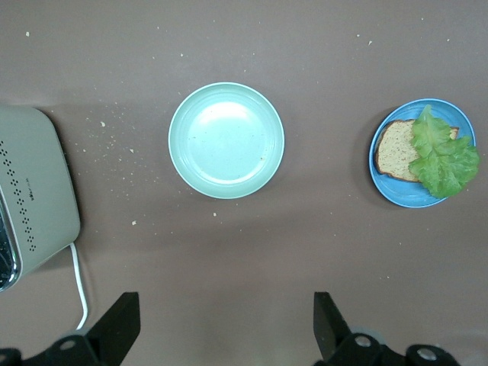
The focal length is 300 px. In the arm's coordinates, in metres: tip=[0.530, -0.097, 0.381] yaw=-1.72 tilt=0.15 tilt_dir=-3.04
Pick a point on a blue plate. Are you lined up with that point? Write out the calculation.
Blue plate: pixel (226, 139)
Going straight down, the gripper lands at: (232, 172)
Gap right in the picture ≈ -0.010 m
Gap up in the picture ≈ 0.059 m
Picture right, in the arm's axes = (cos(yaw), sin(yaw)) = (cos(-1.72), sin(-1.72)) = (-0.149, -0.989)
Picture up, in the arm's axes = (-sin(yaw), cos(yaw)) = (0.989, -0.149)
Move = gap right × picture right + gap up × picture up = -0.010 × (-0.149, -0.989) + 0.059 × (0.989, -0.149) = (0.060, 0.001) m
New position = tip + move = (0.530, -0.097) + (0.060, 0.001) = (0.590, -0.096) m
Distance to move = √(0.060² + 0.001²) = 0.060 m
Lined up (within 0.02 m)? 0.060 ≥ 0.02, so no
